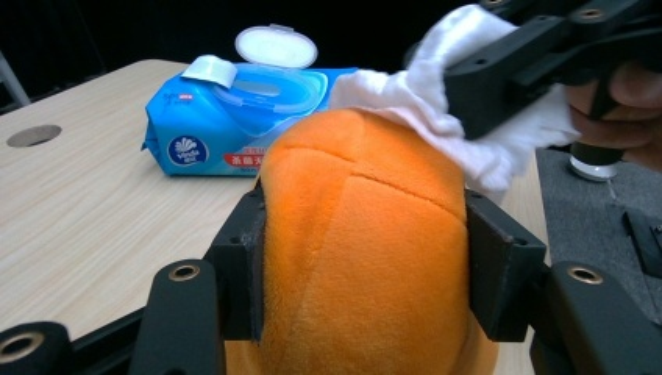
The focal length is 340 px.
- dist the blue wet-wipe pack at (236, 117) to the spot at pixel (394, 125) (inches): 9
- camera depth of the blue wet-wipe pack at (236, 117) (inches): 11
- camera-to-spot at pixel (46, 61) distance (inches): 64
